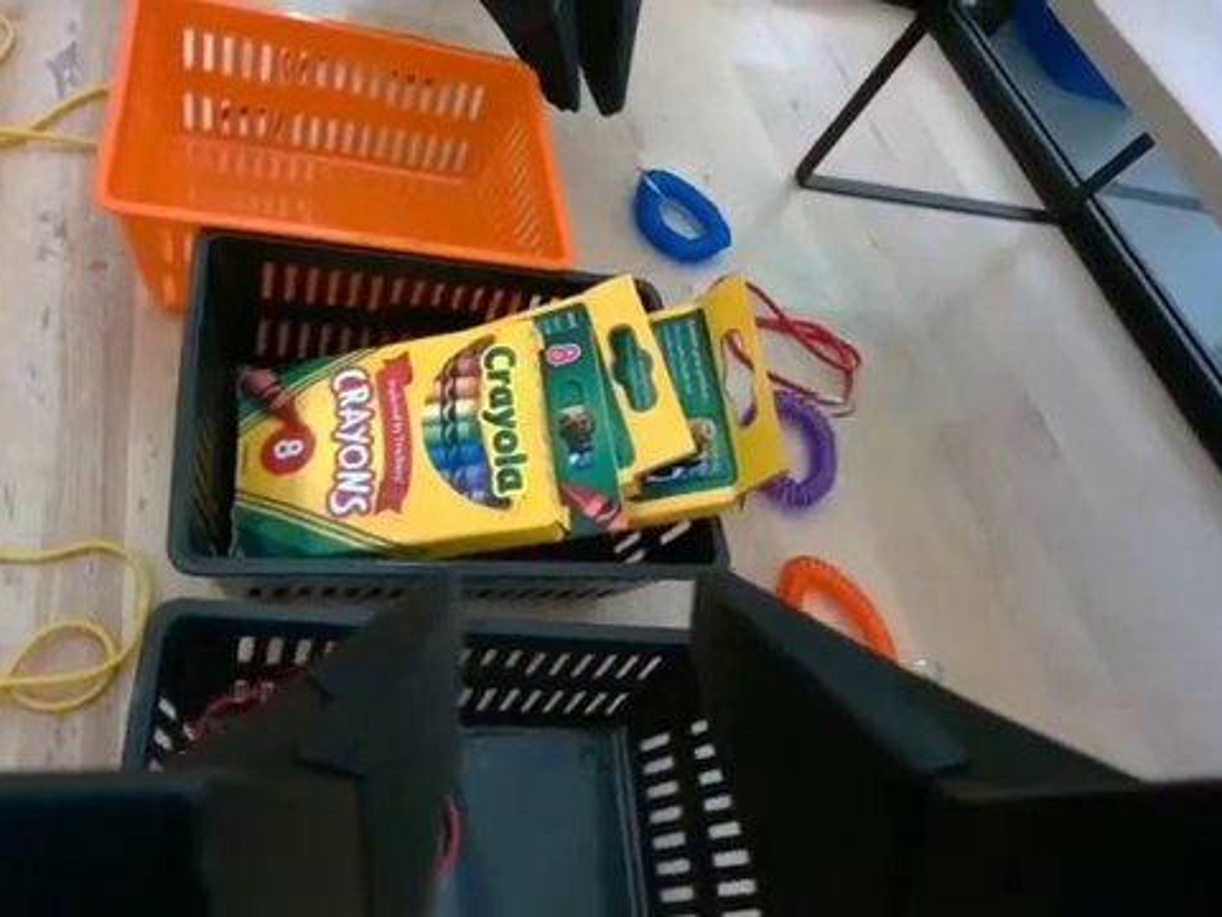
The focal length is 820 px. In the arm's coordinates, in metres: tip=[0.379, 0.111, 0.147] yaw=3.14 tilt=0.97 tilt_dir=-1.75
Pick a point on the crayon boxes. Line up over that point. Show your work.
Crayon boxes: at (444, 431)
Spot straight below the gripper: (395, 813)
Error right in the picture ≈ 0.000 m
Error up in the picture ≈ 0.098 m
Picture right, in the arm's axes = (cos(yaw), sin(yaw)) = (cos(3.14), sin(3.14)) = (-1.000, 0.002)
Picture up, in the arm's axes = (-sin(yaw), cos(yaw)) = (-0.002, -1.000)
Move = error right · picture right + error up · picture up = 0.000 · (-1.000, 0.002) + 0.098 · (-0.002, -1.000) = (0.000, -0.098) m
New position = tip + move = (0.379, 0.111) + (0.000, -0.098) = (0.379, 0.013) m
Length of the move = √(0.000² + (-0.098)²) = 0.098 m
Lined up already (within 0.02 m)? 0.098 ≥ 0.02, so no
